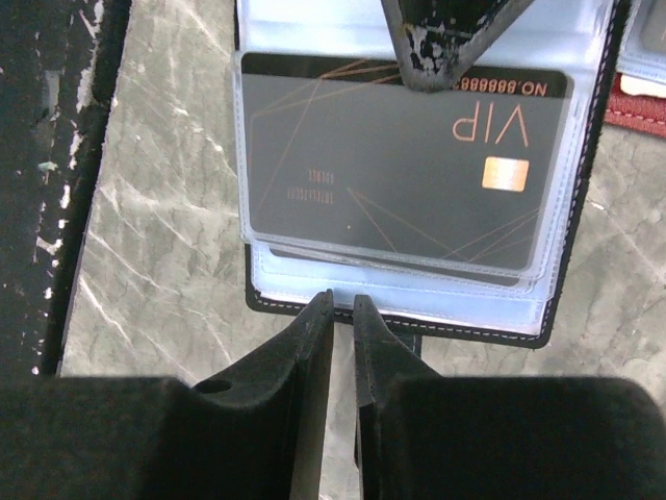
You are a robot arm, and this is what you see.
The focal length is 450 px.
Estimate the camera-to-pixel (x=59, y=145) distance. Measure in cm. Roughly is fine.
Approximately 16 centimetres.
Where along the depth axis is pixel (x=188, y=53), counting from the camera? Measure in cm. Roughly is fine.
Approximately 14 centimetres.
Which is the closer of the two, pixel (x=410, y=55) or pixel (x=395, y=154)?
Pixel (x=410, y=55).
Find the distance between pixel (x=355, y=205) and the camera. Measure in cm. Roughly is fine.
Approximately 14 centimetres.
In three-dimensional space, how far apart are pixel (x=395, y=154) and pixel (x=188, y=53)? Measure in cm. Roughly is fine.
Approximately 7 centimetres.
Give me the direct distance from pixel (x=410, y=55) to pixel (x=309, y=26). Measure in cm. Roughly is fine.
Approximately 3 centimetres.
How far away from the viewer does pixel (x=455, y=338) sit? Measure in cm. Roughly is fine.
Approximately 15 centimetres.
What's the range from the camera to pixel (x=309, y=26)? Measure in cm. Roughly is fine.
Approximately 12 centimetres.
